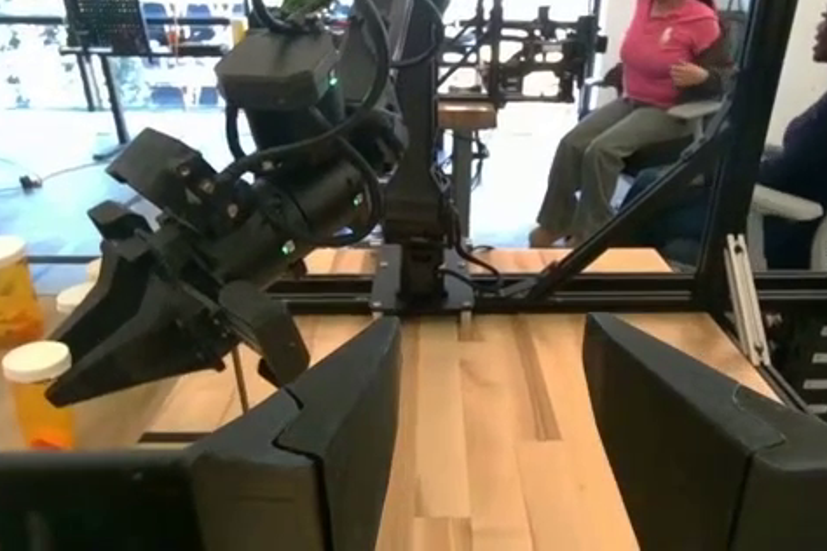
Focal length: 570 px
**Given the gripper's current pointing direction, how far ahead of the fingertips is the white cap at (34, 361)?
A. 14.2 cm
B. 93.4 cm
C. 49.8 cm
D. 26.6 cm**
A

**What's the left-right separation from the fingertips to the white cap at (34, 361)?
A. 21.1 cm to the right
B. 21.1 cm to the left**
B

